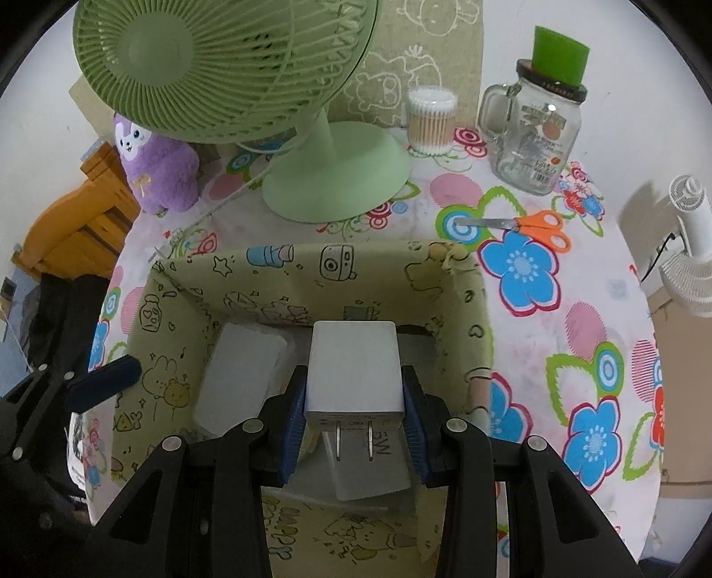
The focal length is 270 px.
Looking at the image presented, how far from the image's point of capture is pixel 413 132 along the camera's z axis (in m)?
0.271

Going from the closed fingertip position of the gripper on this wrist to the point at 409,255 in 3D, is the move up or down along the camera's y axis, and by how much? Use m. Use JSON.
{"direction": "up", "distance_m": 0.058}

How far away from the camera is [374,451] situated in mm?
143

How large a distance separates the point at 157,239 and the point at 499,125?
0.457 m

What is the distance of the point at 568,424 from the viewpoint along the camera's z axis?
151 millimetres

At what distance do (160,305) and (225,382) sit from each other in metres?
0.068

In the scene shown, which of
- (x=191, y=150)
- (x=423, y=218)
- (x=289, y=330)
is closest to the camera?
(x=289, y=330)

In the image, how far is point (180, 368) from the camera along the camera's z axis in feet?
0.536

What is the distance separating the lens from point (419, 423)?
0.263 ft

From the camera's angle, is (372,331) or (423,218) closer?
(372,331)

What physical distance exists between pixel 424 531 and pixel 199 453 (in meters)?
0.109

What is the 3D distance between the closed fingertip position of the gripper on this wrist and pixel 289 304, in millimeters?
65

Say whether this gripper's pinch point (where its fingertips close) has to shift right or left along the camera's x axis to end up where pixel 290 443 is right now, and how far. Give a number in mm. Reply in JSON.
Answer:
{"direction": "left", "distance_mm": 21}

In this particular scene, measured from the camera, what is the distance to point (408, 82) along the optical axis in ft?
0.844

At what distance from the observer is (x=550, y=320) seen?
187mm

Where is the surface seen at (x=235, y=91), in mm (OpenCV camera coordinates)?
(-63, -113, 103)

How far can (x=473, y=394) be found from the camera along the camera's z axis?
93 millimetres

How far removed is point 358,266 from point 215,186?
1.039 feet

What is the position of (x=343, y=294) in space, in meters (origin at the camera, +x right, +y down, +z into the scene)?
(-0.006, -0.005, 0.148)

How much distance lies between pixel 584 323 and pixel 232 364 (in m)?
0.286

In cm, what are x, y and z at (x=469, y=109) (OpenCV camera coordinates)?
(15.7, -26.5, 27.9)

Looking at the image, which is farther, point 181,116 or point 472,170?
point 472,170

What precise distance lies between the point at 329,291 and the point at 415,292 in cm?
4.6

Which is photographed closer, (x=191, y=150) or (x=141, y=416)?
(x=141, y=416)

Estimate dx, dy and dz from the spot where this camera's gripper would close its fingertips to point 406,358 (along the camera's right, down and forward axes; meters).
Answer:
(0.036, 0.002, 0.060)

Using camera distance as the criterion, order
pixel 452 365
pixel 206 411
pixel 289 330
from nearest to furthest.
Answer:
pixel 452 365, pixel 206 411, pixel 289 330

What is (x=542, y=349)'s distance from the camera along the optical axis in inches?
7.07
